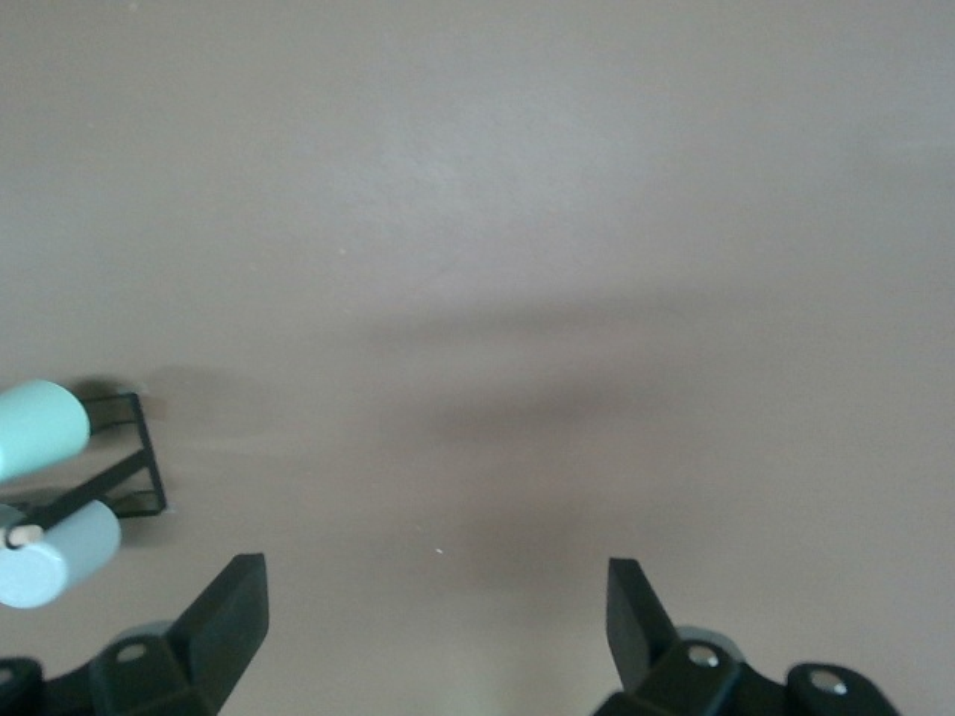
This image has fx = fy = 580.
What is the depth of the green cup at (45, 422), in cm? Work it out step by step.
Actual span ~ 7.6 cm
Edge pixels: (45, 381), (45, 467)
Span in the image = 467 - 381 = 86 px
Depth = focal length * actual span / span in the image = 580 * 7.6 / 86 = 51.3 cm
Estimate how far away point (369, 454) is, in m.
0.594
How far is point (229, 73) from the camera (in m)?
0.517
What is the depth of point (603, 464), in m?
0.594
